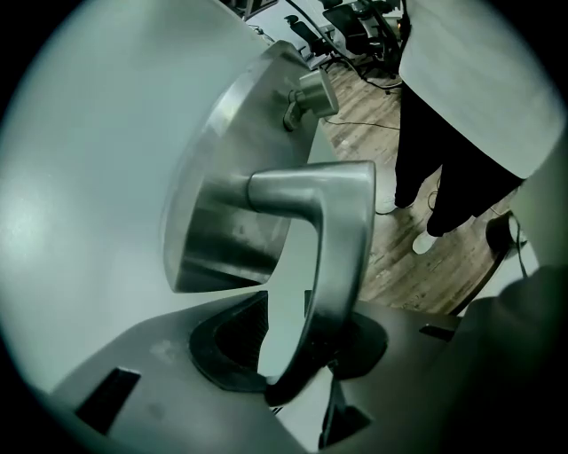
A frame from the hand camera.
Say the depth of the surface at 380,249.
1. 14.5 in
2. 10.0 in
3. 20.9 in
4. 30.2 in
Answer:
4
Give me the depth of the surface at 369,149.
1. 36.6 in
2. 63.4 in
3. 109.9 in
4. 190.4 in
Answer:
1
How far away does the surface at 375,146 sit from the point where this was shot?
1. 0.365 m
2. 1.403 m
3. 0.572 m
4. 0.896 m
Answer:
4
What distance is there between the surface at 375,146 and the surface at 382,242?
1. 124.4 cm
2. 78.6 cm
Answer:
2
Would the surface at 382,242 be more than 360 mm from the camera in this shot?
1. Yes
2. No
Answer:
1
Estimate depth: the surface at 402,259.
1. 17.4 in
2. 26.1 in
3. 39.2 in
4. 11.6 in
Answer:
2
